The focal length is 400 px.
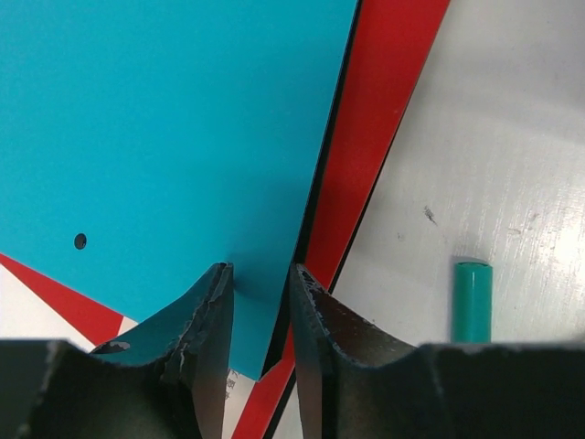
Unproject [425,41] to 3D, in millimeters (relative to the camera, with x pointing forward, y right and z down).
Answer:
(139, 45, -61)

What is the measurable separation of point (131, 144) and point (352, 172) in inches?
3.85

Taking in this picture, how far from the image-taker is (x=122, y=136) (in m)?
0.174

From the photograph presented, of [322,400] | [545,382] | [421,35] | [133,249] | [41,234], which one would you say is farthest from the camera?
[41,234]

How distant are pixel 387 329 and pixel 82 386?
14.2 cm

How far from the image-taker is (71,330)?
0.250m

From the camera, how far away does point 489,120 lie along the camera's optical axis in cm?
14.1

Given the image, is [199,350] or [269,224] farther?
[269,224]

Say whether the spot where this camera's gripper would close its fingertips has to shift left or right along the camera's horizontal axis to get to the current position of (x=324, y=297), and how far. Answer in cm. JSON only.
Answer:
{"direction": "right", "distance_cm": 2.0}

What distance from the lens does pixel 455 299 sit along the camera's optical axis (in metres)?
0.145

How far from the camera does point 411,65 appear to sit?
0.141 meters

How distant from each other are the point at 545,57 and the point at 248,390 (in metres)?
0.165

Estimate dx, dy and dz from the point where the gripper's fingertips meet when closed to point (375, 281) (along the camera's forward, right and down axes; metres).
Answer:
(0.014, 0.045, 0.005)

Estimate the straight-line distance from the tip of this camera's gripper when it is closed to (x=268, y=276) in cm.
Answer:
0.3

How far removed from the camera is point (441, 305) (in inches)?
5.94

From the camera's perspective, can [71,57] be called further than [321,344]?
Yes

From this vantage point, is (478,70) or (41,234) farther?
(41,234)

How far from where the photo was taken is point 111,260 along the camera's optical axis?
0.579ft

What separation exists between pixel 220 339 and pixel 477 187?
103 mm

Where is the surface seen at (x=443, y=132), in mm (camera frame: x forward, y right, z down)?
(148, 55, -32)

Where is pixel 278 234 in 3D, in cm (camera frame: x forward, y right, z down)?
(14.8, -0.6, 0.6)

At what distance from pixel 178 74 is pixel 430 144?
105mm

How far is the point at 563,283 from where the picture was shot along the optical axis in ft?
0.439

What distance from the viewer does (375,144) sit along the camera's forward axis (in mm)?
148

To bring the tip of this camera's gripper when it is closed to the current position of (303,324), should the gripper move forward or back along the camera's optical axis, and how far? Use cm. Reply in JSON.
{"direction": "back", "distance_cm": 5.3}

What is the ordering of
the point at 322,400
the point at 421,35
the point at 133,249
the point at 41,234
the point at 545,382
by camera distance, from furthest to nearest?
the point at 41,234
the point at 133,249
the point at 421,35
the point at 322,400
the point at 545,382

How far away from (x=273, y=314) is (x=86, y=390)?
0.114m
